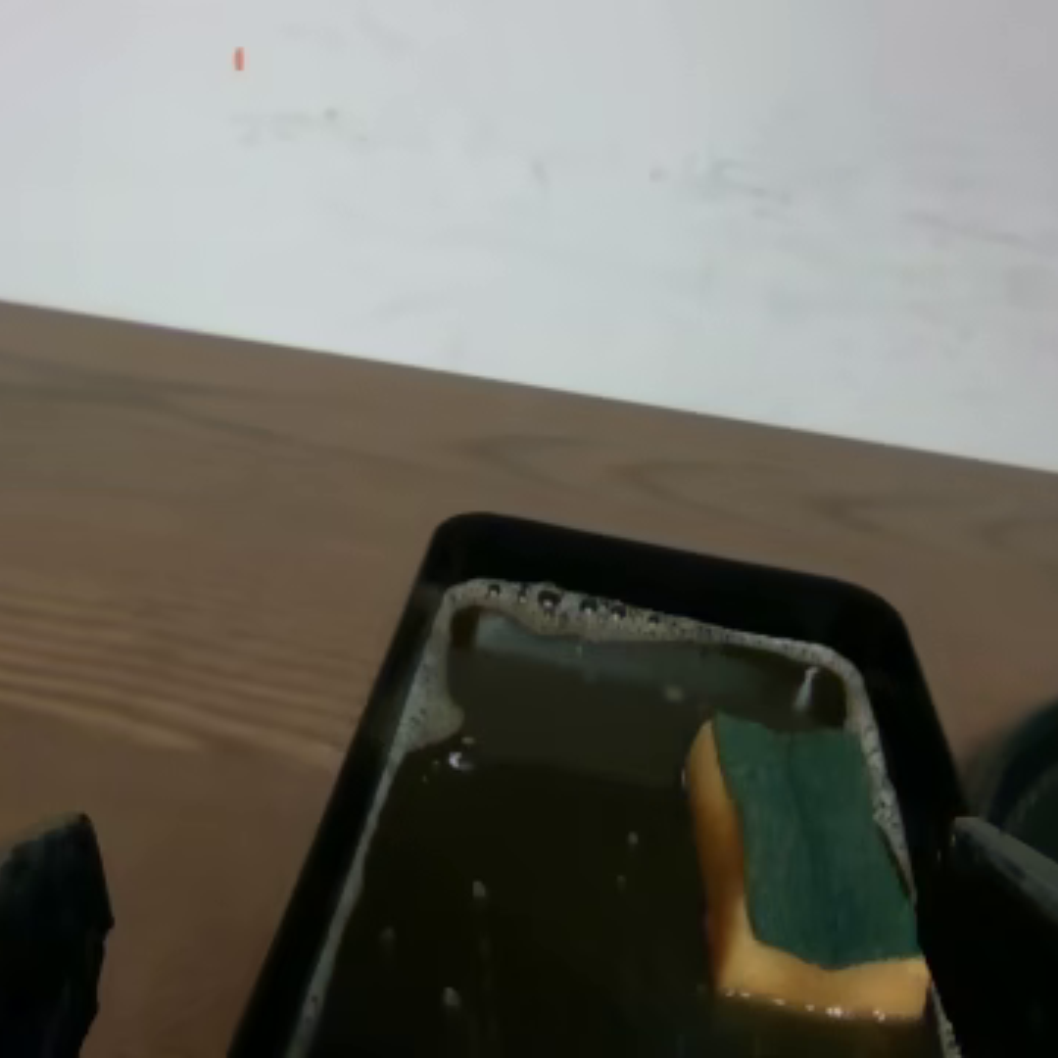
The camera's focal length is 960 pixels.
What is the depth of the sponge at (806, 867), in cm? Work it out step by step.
Physical size ≈ 5.6 cm
Opposite edges: (703, 882), (892, 856)
Apparent size = √((892 - 703)² + (882 - 856)²) = 191 px
Depth = focal length · physical size / apparent size = 960 · 5.6 / 191 = 28.1 cm
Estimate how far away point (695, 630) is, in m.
0.40
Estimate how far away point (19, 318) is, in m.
0.59
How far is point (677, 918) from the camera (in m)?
0.28
